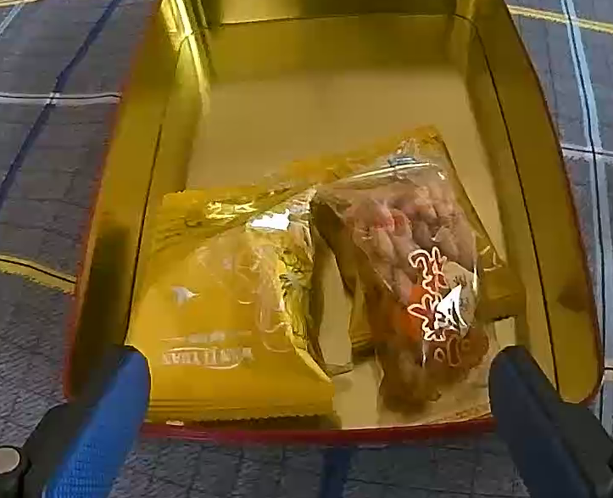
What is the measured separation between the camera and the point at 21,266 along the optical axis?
23.2 centimetres

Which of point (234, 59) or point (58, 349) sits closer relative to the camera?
point (58, 349)

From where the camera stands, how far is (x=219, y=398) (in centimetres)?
16.3

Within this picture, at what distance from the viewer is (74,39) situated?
30.9 cm

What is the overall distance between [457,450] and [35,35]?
14.54 inches

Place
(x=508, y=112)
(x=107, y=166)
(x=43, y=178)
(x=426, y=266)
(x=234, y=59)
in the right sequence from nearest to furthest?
(x=426, y=266) → (x=107, y=166) → (x=508, y=112) → (x=43, y=178) → (x=234, y=59)

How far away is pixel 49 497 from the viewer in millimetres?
67

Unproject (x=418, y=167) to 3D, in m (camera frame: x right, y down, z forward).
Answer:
(0.041, -0.030, 0.187)

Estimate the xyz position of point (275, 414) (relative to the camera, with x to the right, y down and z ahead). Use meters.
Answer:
(-0.010, 0.052, 0.159)

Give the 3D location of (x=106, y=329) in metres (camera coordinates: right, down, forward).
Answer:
(-0.075, 0.031, 0.185)

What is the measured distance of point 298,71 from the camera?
271 millimetres

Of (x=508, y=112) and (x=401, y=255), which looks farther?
(x=508, y=112)

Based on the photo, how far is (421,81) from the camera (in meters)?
0.260

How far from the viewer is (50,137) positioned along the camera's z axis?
0.884ft

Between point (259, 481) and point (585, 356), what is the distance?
12.4cm

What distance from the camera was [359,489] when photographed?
17.7 centimetres

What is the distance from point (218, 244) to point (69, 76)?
0.195 metres

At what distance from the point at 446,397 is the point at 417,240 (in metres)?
0.055

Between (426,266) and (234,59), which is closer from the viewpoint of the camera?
(426,266)

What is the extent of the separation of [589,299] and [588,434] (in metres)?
0.086

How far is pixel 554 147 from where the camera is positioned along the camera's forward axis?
177mm

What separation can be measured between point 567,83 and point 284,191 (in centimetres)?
17.6

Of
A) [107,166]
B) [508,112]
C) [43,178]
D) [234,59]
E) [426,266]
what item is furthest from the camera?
[234,59]
